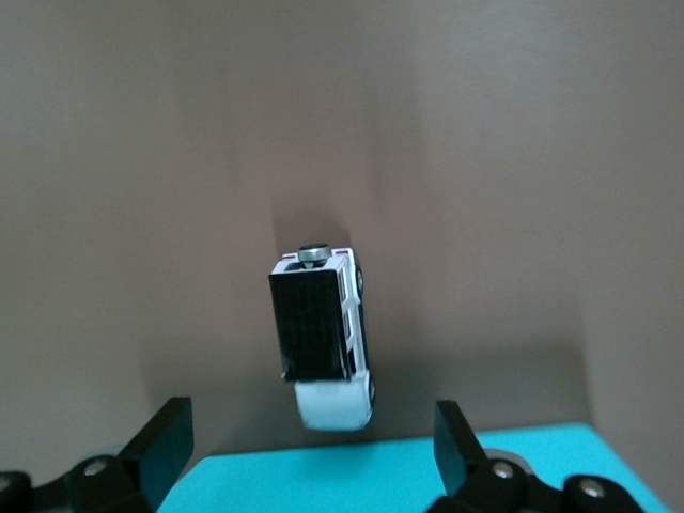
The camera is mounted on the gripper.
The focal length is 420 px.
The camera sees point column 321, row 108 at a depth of 9 in.
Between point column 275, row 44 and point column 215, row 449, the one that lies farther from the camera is point column 215, row 449.
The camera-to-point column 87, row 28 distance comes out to 10 in.
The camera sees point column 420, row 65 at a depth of 9 in.
